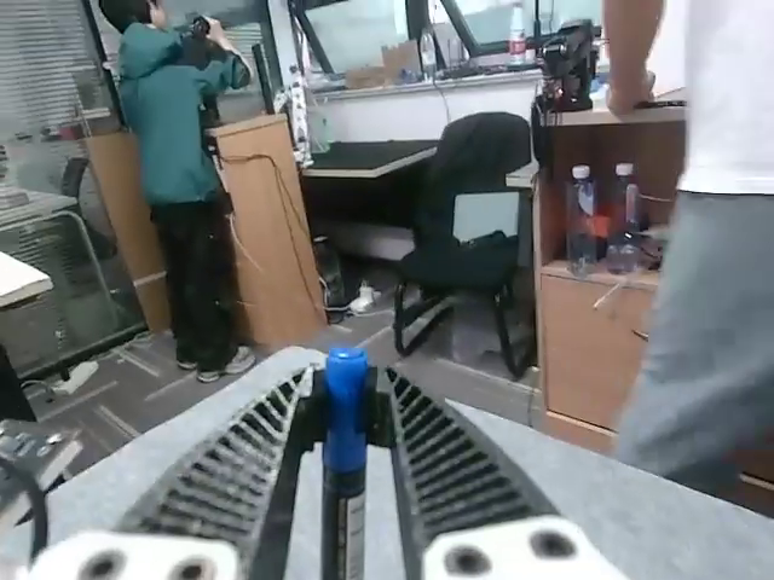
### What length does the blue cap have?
2.9 centimetres.

